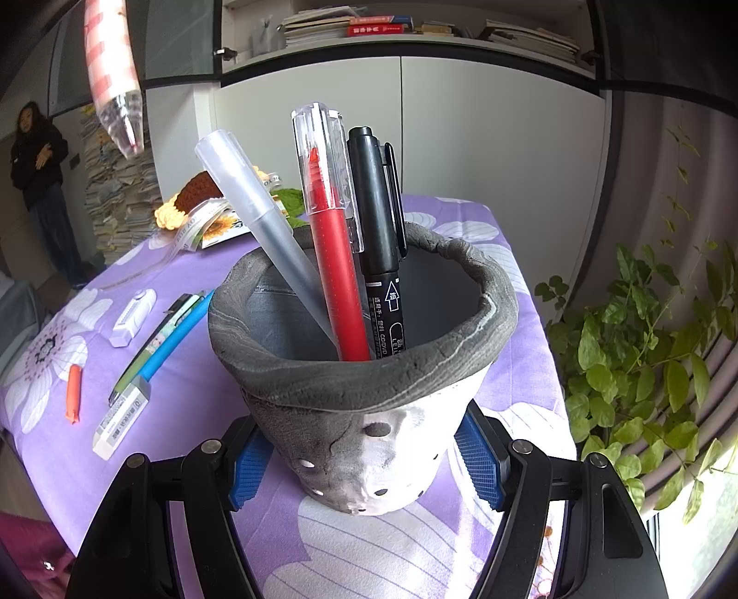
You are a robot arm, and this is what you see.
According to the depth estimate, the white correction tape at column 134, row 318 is 196 mm from the camera.
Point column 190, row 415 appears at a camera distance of 141 mm.
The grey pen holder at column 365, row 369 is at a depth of 45 mm.
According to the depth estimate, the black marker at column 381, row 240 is 79 mm from the camera.
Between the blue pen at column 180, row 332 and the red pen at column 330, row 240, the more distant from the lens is the blue pen.
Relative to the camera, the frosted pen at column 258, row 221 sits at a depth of 70 mm.
